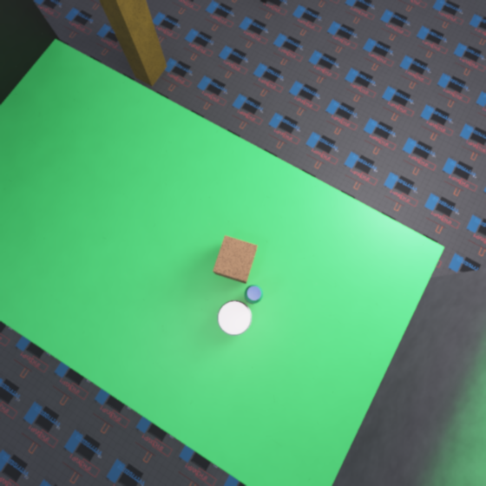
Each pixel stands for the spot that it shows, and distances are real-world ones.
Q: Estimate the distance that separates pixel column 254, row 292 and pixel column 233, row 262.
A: Approx. 104 millimeters.
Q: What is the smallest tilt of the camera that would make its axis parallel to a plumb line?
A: Approx. 12 degrees.
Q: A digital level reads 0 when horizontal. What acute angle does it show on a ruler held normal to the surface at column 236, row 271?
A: Approx. 90 degrees.
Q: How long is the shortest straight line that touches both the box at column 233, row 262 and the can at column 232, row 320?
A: Approx. 46 millimeters.
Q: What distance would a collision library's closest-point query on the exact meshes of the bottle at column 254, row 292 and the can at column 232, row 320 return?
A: Approx. 7 millimeters.
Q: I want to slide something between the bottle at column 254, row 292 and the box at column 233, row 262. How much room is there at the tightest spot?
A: Approx. 12 millimeters.
